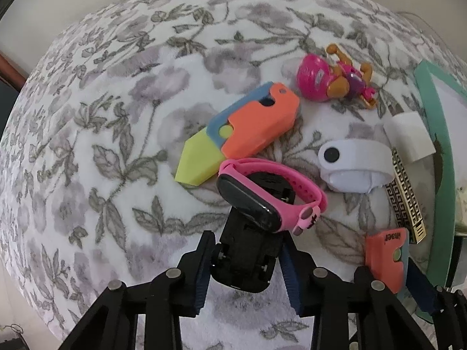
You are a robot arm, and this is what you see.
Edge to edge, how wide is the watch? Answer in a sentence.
Width-wise, the watch comes in at 2.5 inches.
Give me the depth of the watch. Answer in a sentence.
The camera sees the watch at a depth of 3.9 inches.
